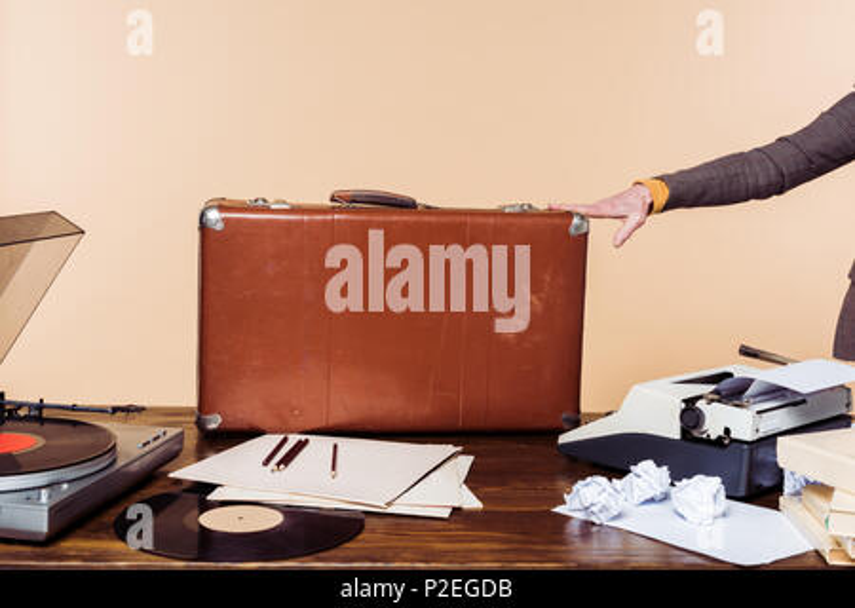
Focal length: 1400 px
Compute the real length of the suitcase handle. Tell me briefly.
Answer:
close to 0.15 m
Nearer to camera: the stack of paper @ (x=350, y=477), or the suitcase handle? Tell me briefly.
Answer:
The stack of paper is closer.
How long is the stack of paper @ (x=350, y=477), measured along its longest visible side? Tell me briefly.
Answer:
I'd guess 0.39 m.
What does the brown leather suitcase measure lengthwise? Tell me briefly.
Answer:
My estimate is 0.58 m.
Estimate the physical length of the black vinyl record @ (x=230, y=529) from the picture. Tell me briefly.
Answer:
About 0.30 m.
